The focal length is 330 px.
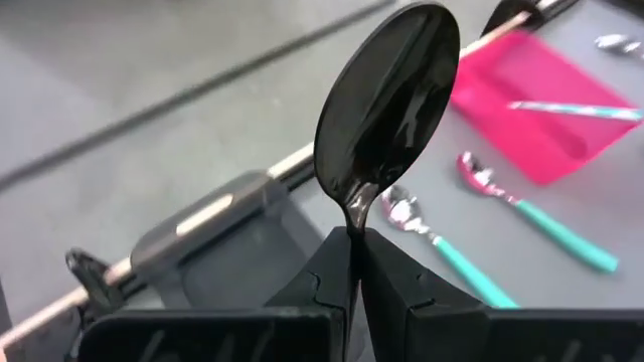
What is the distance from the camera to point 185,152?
1208 mm

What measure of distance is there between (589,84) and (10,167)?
1.686 meters

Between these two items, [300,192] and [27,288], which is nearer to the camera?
[300,192]

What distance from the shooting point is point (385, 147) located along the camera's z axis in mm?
104

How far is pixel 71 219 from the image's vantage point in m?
1.085

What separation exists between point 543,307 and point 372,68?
34.6 centimetres

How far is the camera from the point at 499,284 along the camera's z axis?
333 millimetres

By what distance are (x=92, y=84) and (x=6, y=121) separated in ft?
1.112

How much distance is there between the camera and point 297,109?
1307mm

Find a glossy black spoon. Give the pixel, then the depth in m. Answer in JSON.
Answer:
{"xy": [387, 101], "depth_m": 0.098}

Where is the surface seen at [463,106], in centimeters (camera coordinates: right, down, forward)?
(18.2, -10.3, 42.8)

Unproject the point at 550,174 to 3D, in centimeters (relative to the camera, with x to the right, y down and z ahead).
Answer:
(25.7, -1.1, 36.7)

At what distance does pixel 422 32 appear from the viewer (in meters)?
0.094

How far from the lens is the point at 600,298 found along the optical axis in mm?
328

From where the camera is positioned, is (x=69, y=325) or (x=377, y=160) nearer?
(x=377, y=160)

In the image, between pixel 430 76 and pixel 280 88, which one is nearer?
pixel 430 76

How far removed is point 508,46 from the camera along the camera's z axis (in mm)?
441

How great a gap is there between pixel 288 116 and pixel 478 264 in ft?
3.463
